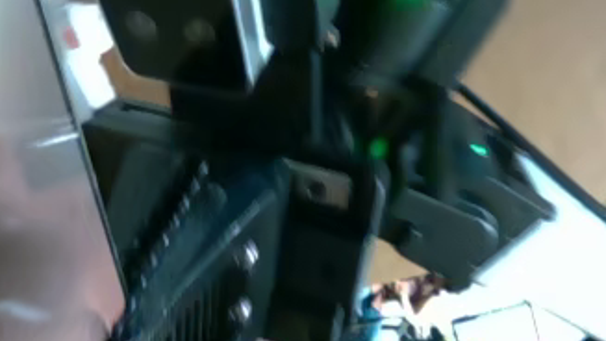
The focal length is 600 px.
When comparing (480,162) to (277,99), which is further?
(480,162)

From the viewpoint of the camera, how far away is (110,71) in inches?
26.75

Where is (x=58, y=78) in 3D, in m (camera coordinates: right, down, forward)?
(-0.040, -0.015, 0.095)

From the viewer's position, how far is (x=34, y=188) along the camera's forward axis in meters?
0.096

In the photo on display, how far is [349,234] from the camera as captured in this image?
190 millimetres

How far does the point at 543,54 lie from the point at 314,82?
830mm

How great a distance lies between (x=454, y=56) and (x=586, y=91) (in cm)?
77.3

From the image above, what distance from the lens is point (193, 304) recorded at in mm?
151

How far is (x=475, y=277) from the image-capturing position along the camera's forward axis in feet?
0.915

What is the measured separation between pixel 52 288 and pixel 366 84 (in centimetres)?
15.7

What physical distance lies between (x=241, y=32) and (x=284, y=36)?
0.015 metres

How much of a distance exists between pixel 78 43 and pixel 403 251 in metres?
0.396

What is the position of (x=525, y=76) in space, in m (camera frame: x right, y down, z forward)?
(0.322, -0.136, 0.932)

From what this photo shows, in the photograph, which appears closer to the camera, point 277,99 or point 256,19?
point 256,19

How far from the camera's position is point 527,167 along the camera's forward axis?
0.300 meters

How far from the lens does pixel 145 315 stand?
0.136m

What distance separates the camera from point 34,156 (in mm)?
94

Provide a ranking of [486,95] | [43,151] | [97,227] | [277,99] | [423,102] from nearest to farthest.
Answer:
[43,151] < [97,227] < [277,99] < [423,102] < [486,95]

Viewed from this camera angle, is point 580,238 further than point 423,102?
Yes

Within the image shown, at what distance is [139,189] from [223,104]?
38 mm

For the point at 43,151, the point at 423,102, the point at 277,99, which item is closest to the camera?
the point at 43,151

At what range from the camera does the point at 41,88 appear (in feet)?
0.300

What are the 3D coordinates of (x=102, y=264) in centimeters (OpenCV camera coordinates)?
(-4.2, 2.0, 12.2)
